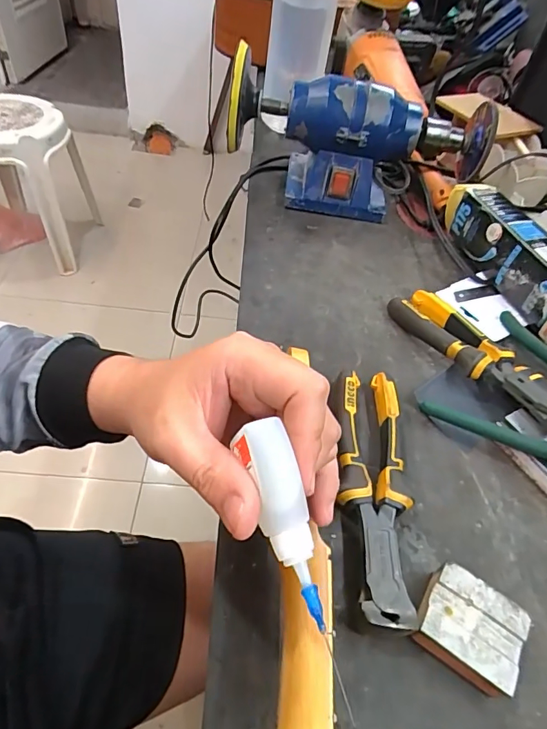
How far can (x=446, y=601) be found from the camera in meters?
0.292

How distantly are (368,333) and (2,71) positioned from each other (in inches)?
105.12

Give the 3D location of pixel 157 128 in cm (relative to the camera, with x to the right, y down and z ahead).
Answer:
(-59.6, -120.6, 231.3)

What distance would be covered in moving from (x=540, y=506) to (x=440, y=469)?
83 millimetres

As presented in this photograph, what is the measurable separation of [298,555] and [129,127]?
2.558 meters

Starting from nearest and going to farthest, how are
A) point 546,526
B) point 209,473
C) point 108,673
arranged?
point 209,473 < point 546,526 < point 108,673

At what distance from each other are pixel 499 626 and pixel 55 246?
66.22 inches

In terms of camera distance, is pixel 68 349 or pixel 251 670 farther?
pixel 68 349

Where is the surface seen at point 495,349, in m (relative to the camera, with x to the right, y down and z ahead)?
(0.212, -0.015, 0.433)

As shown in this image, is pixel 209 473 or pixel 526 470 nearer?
pixel 209 473

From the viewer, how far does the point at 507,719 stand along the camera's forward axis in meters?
0.274

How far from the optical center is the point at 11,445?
33.1 centimetres

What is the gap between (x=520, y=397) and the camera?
39.6 centimetres

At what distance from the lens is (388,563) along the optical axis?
306 millimetres

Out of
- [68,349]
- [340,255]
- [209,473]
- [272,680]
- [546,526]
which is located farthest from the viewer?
[340,255]

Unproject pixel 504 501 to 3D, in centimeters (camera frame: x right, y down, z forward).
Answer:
(18.8, 11.2, 36.9)

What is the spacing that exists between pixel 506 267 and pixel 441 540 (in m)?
0.315

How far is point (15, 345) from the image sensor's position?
32.7cm

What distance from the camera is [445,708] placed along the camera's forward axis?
0.901 feet

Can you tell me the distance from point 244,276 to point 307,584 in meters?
0.390

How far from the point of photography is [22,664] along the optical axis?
0.383m

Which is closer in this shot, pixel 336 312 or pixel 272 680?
pixel 272 680

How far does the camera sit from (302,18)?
0.691 meters
